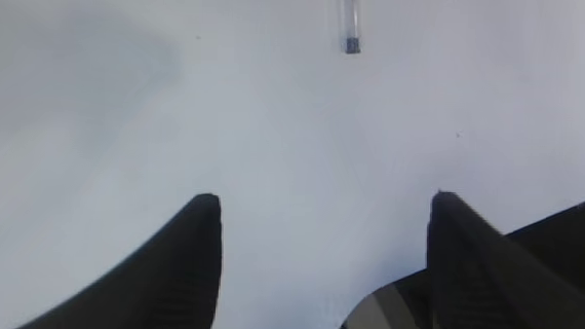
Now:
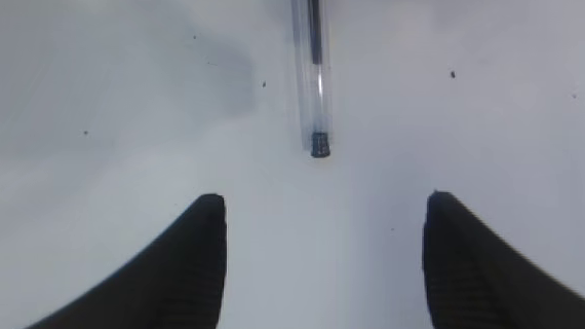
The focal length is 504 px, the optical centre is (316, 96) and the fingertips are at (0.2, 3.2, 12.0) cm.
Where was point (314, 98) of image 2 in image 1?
[349, 11]
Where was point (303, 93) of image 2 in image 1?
[340, 7]
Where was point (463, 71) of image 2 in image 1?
out of view
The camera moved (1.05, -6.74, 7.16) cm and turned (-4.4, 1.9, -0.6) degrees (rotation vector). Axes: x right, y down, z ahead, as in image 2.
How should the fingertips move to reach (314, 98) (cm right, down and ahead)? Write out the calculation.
In image 1: (349, 11)
Lens distortion: small
Without the rotation = (349, 11) rotated by (4.4, -1.9, 0.6) degrees = (334, -29)
Shift in y = -29 - 98 = -127 px
Pixels from centre = -29 - 96 = -125 px
Depth = (focal length × move down - pixels from centre × move ahead) / shift = (504 × (-6.74) - (-125) × 7.16) / (-127) = (-3396.96 - (-895)) / (-127) = -2501.96 / (-127) = 19.7 cm
Right of the camera = (x - centre x) × depth / focal length = (314 - 316) × 19.7 / 504 = -0.1 cm
Down from the camera = (y - centre y) × depth / focal length = (98 - 96) × 19.7 / 504 = 0.1 cm
From the fingertips = (right, down, depth) - fingertips = (-0.1, 0.1, 19.7) - (0.2, 3.2, 12.0) = (-0.3, -3.1, 7.7) cm
Would closing now pinch that exact spot? no
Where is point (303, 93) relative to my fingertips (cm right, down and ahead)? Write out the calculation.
In image 1: (340, 7)
Lens distortion: small
Without the rotation = (340, 7) rotated by (4.4, -1.9, 0.6) degrees = (325, -33)
Shift in y = -33 - 93 = -126 px
Pixels from centre = -33 - 96 = -129 px
Depth = (focal length × move down - pixels from centre × move ahead) / shift = (504 × (-6.74) - (-129) × 7.16) / (-126) = (-3396.96 - (-923.64)) / (-126) = -2473.32 / (-126) = 19.6 cm
Right of the camera = (x - centre x) × depth / focal length = (303 - 316) × 19.6 / 504 = -0.5 cm
Down from the camera = (y - centre y) × depth / focal length = (93 - 96) × 19.6 / 504 = -0.1 cm
From the fingertips = (right, down, depth) - fingertips = (-0.5, -0.1, 19.6) - (0.2, 3.2, 12.0) = (-0.7, -3.3, 7.6) cm
Would closing now pinch that exact spot? no
